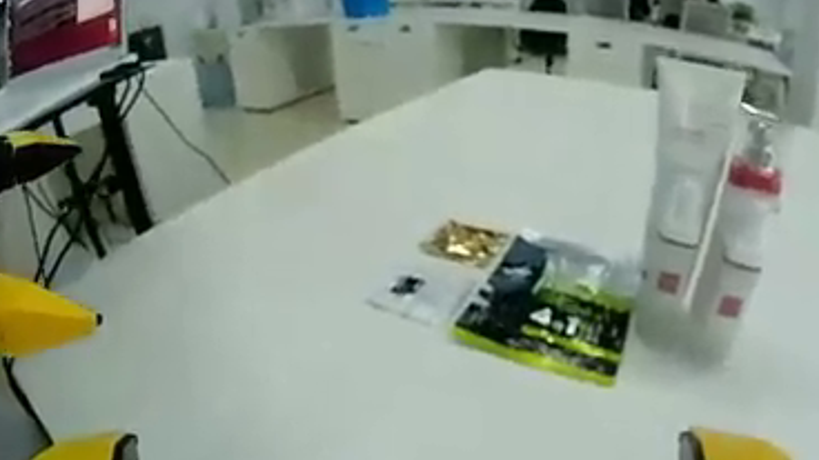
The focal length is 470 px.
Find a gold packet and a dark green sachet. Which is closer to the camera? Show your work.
Gold packet: at (464, 243), depth ≈ 43.7 cm
Dark green sachet: at (548, 312), depth ≈ 34.0 cm
Depths: 34.0 < 43.7
Closer: dark green sachet
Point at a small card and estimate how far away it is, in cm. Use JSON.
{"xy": [410, 294], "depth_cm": 37.4}
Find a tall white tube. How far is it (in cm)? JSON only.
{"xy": [686, 187], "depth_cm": 25.6}
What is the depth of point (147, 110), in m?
1.755
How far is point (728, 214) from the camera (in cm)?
24.6
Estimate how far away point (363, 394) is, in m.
0.287
